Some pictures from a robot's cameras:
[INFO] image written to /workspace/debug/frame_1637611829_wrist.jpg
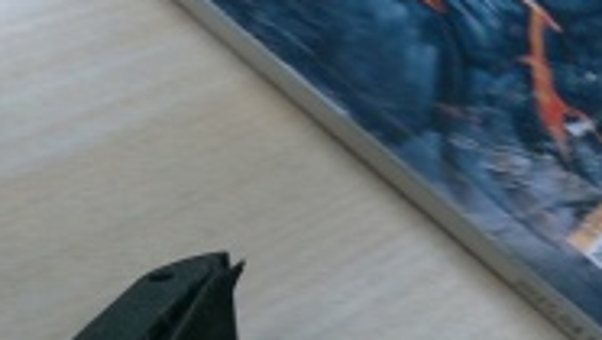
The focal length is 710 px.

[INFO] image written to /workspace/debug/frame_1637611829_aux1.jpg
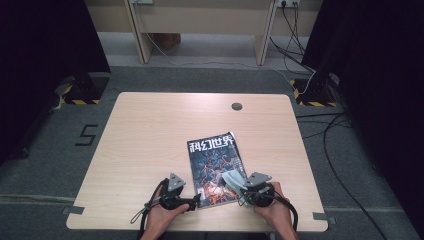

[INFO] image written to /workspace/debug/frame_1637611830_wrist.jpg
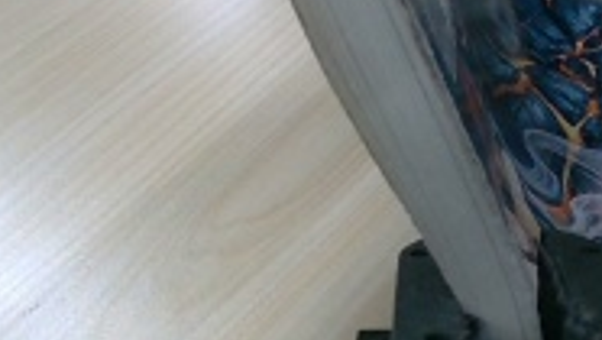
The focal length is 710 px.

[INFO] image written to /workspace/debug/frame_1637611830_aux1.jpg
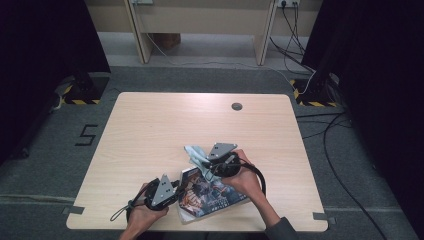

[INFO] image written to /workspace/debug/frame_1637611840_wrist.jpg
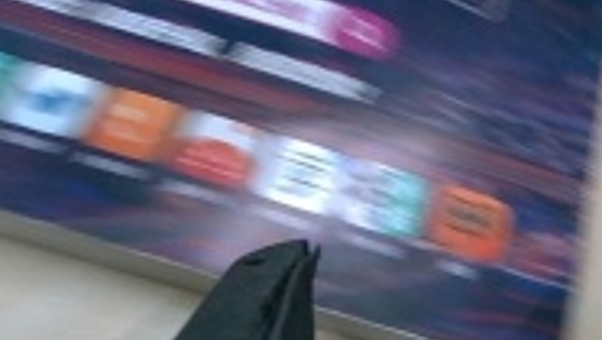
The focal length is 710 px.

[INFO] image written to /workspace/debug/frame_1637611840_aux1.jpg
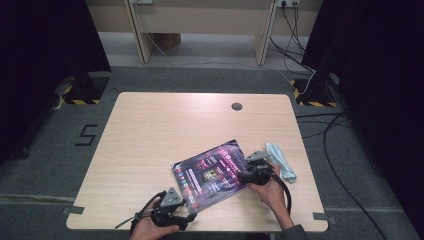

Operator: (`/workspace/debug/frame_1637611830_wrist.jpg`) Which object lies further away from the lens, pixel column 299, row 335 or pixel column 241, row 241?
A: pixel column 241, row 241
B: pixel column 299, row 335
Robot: A: pixel column 241, row 241
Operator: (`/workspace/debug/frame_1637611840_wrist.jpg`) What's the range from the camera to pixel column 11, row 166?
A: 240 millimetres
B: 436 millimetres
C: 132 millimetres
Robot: C: 132 millimetres
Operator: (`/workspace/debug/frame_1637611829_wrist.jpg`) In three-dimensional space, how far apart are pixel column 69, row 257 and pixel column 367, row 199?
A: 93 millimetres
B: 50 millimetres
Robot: B: 50 millimetres
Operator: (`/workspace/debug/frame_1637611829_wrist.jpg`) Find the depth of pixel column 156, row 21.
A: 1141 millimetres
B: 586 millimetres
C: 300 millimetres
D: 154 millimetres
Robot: D: 154 millimetres
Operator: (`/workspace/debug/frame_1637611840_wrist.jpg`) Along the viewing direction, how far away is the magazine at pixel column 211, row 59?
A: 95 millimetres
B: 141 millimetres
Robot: B: 141 millimetres
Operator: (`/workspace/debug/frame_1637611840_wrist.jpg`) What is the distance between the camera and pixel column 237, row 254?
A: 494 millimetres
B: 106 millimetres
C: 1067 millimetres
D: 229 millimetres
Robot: B: 106 millimetres
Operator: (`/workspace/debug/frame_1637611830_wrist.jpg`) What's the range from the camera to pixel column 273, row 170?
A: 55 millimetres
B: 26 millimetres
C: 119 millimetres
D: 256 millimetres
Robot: D: 256 millimetres
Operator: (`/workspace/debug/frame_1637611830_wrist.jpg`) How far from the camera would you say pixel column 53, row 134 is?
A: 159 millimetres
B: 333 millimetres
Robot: B: 333 millimetres
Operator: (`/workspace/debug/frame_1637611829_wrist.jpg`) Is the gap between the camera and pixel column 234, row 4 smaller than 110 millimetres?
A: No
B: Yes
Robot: A: No
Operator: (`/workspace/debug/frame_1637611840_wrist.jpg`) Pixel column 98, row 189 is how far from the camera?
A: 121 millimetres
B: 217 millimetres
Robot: A: 121 millimetres
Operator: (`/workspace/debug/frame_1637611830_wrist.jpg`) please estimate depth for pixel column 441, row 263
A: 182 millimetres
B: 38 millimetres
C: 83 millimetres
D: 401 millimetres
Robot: C: 83 millimetres
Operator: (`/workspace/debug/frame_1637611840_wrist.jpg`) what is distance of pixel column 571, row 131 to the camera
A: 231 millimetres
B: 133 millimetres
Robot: B: 133 millimetres
